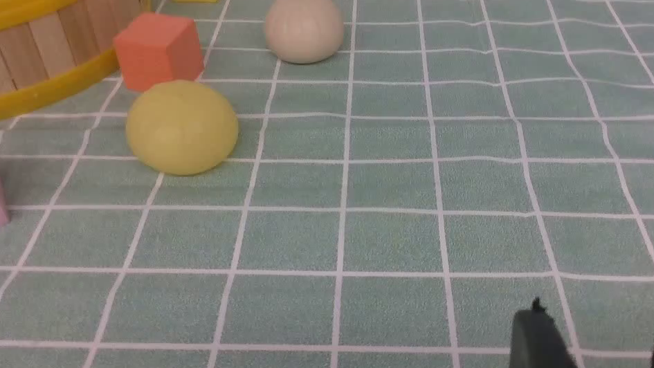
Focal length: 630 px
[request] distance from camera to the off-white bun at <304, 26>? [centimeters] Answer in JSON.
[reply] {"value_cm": 40}
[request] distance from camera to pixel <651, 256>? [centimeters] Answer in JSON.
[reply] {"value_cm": 27}
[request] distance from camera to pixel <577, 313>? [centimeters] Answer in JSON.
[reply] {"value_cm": 25}
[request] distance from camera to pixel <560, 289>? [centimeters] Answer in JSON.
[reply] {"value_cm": 26}
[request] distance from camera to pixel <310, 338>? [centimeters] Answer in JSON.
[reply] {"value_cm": 25}
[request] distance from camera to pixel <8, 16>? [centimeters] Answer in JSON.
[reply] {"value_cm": 35}
